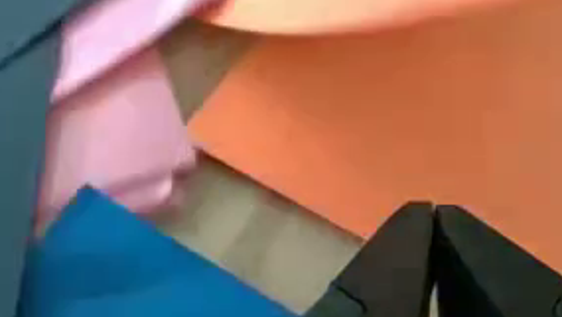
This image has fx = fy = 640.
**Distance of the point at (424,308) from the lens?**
Maybe 6.9cm.

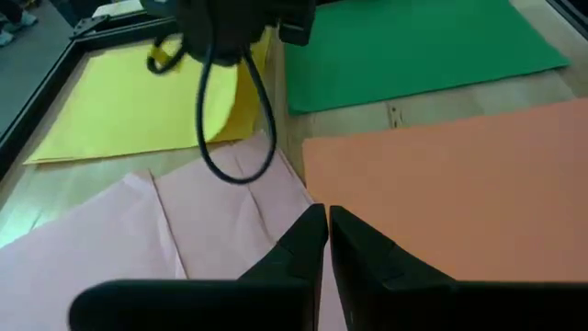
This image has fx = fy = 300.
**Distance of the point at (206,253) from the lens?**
Maybe 27.2cm.

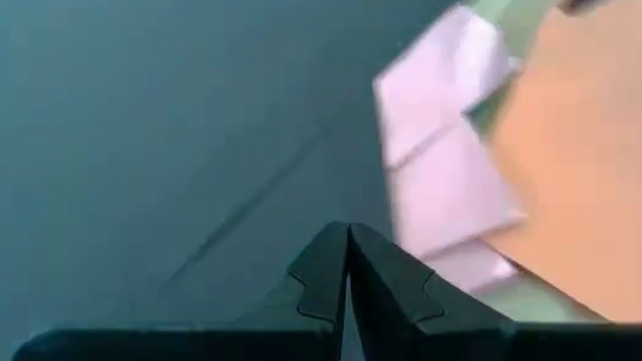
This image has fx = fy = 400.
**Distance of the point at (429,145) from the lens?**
Maybe 15.7cm.

